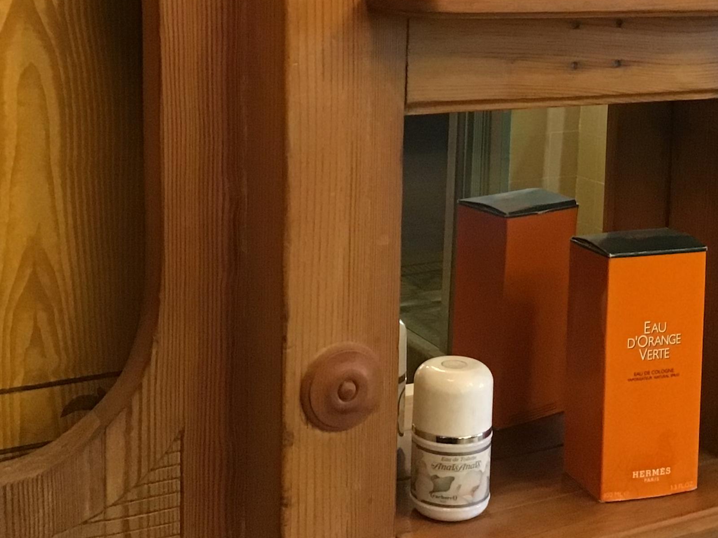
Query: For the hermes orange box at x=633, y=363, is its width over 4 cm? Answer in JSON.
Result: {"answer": true}
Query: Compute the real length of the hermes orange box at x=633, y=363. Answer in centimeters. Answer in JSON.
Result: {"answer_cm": 16.5}
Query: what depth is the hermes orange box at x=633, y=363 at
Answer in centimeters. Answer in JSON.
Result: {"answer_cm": 114.7}
